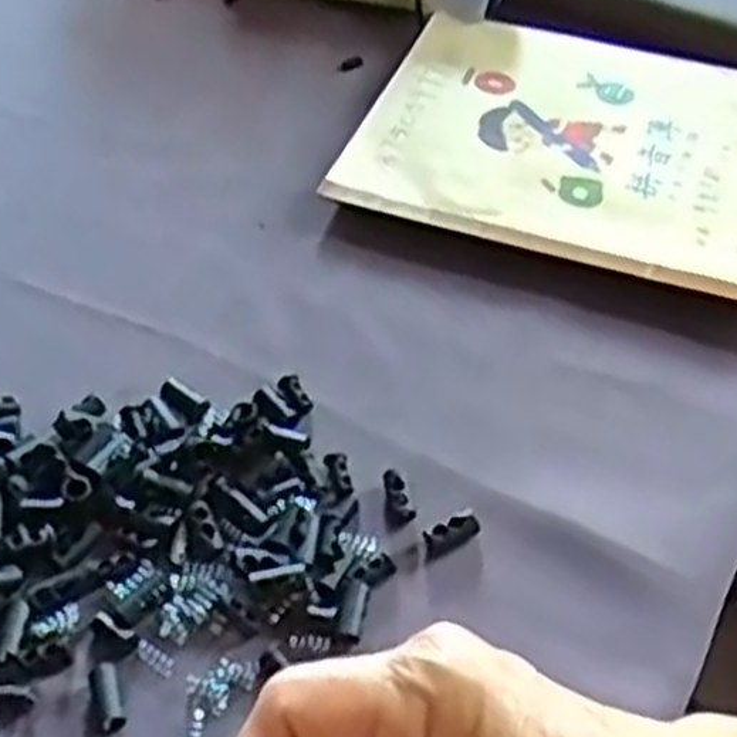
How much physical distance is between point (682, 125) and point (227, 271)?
215 millimetres

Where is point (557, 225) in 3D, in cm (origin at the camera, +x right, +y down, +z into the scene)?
(7.9, -6.0, 45.2)

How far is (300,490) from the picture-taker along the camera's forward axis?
1.267ft

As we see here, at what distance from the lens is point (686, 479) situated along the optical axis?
0.384m

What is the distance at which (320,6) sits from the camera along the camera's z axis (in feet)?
1.916

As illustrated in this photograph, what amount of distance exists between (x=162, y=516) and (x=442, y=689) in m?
0.161

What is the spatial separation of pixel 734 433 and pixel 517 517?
0.089 meters

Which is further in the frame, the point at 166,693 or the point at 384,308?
the point at 384,308

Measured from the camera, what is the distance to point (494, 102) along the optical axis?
0.505m

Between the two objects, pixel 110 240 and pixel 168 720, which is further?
pixel 110 240

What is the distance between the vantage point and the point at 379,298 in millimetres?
448

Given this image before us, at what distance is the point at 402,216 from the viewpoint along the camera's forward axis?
1.519 ft

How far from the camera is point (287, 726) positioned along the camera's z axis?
255 millimetres

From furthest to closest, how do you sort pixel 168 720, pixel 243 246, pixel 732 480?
pixel 243 246, pixel 732 480, pixel 168 720

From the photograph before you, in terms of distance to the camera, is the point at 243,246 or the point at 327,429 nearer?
the point at 327,429

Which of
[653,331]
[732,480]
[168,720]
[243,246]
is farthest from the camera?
[243,246]

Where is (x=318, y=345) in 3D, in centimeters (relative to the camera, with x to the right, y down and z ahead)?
(-1.9, -0.9, 43.0)

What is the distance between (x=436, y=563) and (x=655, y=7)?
12.74 inches

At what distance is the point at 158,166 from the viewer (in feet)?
1.676

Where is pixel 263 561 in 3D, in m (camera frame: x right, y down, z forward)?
(-0.033, 0.062, 0.365)

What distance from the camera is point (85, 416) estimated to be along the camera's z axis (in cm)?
40.9

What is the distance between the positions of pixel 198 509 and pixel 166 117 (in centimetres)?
23.0

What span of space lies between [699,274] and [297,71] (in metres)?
0.236
